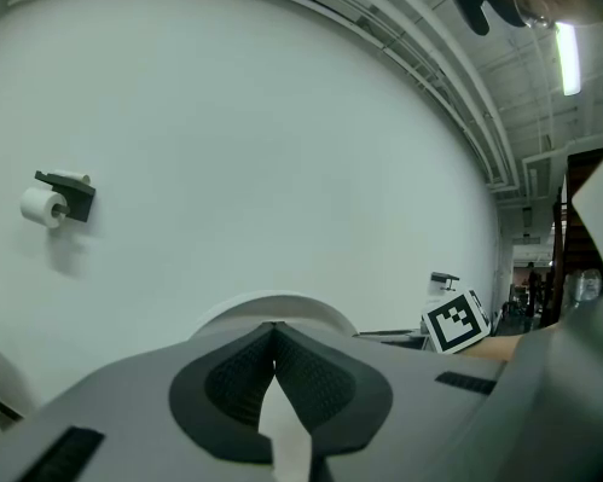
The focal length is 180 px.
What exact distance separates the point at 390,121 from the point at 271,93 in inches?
28.28

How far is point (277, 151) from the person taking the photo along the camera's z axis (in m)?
0.565

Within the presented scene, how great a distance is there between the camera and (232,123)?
1.615 feet

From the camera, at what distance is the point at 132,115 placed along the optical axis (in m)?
0.337

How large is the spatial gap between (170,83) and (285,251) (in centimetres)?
68.8

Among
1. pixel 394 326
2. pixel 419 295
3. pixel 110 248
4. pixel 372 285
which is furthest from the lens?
pixel 419 295

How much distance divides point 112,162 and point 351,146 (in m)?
0.857

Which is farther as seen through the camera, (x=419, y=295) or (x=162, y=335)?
(x=419, y=295)

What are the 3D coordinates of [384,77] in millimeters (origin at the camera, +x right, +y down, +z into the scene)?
(600, -1063, 942)

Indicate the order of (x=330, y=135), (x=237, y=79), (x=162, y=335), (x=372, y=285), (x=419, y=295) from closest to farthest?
(x=162, y=335) → (x=237, y=79) → (x=330, y=135) → (x=372, y=285) → (x=419, y=295)

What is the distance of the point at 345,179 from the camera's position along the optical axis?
2.292ft

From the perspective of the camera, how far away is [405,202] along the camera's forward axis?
897 mm

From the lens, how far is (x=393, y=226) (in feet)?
2.744

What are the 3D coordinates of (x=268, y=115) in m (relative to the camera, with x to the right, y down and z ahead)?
(-0.101, -0.439, 0.552)

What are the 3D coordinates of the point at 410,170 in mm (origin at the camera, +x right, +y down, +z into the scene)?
(621, -382, 943)

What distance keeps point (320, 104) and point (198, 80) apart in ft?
1.590

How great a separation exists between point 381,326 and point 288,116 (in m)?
0.965

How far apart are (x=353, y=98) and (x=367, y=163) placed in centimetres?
35.7

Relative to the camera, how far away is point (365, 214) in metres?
0.746

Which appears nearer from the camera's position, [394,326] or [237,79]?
[237,79]

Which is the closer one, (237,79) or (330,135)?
(237,79)

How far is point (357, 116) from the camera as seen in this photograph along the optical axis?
76.1cm

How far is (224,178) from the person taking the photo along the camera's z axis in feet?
1.585
